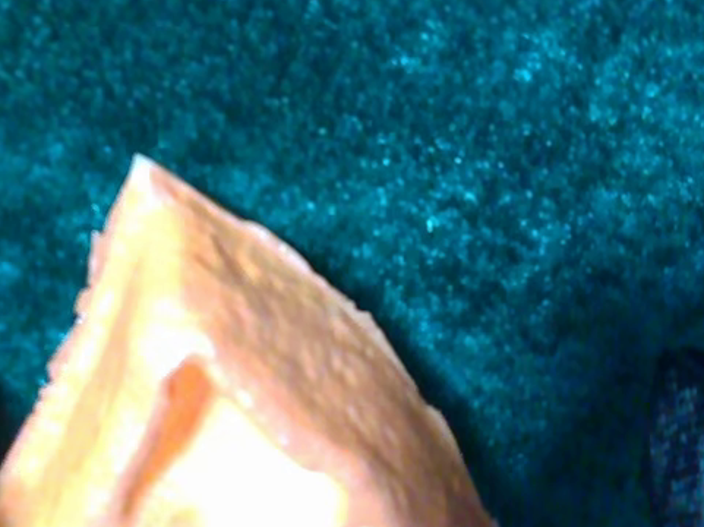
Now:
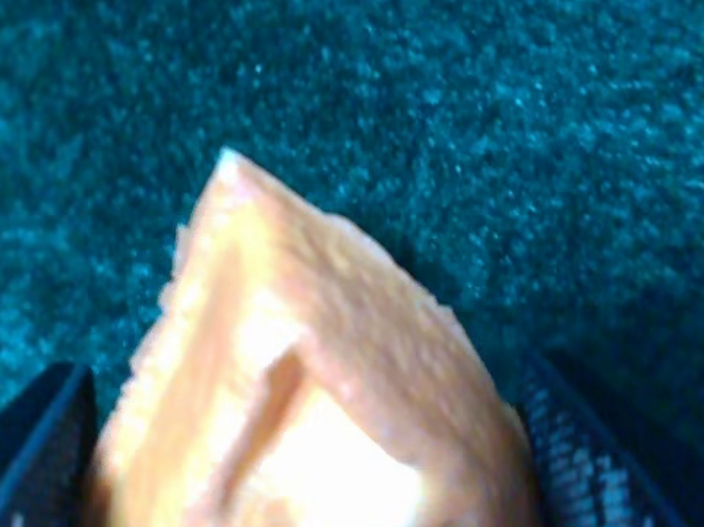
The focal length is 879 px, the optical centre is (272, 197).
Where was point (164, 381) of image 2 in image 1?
moved
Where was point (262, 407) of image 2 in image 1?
moved
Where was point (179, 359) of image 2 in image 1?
moved
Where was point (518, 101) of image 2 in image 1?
out of view
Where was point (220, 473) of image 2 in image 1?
moved
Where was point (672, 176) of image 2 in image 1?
out of view
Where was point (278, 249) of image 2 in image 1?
moved
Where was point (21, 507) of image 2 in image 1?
on the gripper
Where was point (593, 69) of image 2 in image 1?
out of view
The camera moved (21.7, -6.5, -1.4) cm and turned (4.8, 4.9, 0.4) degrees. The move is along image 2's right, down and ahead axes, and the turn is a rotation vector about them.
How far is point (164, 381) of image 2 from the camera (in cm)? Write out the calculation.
Same point in image 1: it moved, so can't triangulate
Depth ≈ 10.2 cm
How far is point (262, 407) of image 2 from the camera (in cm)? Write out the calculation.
Same point in image 1: it moved, so can't triangulate
Depth ≈ 8.7 cm
